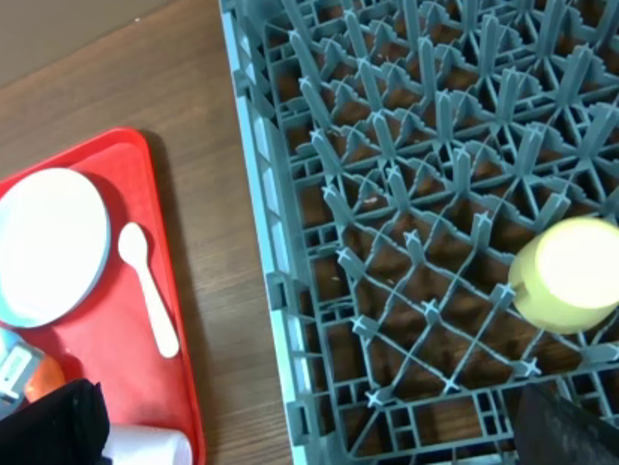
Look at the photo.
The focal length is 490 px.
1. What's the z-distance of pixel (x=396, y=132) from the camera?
About 46.8 cm from the camera.
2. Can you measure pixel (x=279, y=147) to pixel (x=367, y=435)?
The distance is about 27.3 cm.
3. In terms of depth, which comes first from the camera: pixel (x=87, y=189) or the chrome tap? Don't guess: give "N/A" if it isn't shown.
N/A
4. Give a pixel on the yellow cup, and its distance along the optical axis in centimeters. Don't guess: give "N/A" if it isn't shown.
(x=576, y=272), 29.5 cm
